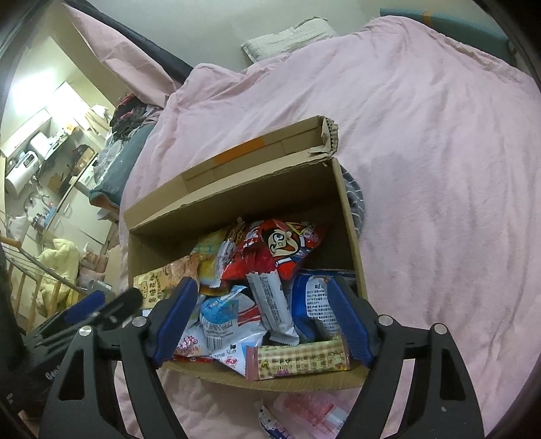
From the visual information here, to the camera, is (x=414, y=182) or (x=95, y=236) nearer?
(x=414, y=182)

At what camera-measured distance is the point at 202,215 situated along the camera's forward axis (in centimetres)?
23.6

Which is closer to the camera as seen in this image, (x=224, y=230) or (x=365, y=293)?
(x=365, y=293)

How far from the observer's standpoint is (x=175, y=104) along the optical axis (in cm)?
68.6

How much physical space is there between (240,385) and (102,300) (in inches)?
6.63

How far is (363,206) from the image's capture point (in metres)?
0.259

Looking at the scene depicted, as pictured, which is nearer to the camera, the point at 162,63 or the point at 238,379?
the point at 238,379

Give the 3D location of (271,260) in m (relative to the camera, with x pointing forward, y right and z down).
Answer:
(0.175, 0.008, 0.030)

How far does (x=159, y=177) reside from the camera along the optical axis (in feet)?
1.787

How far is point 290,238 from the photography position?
201mm

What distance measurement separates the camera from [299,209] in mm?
246

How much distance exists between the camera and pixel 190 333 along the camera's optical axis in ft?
0.689

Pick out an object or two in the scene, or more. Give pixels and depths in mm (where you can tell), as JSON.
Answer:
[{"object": "white pillow", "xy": [290, 34]}, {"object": "checked yellow bar", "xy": [298, 359], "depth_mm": 150}, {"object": "red packet", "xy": [280, 246], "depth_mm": 193}, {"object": "open cardboard box", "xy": [236, 202], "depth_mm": 211}, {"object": "grey striped cloth", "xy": [355, 199], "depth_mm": 250}, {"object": "pink duvet", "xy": [439, 168]}]

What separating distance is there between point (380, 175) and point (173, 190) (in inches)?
14.02

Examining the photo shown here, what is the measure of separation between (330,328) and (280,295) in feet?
0.185

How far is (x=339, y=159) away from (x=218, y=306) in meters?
0.296

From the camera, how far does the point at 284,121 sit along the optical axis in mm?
473

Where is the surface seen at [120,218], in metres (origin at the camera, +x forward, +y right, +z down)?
(0.481, -0.393, -0.016)
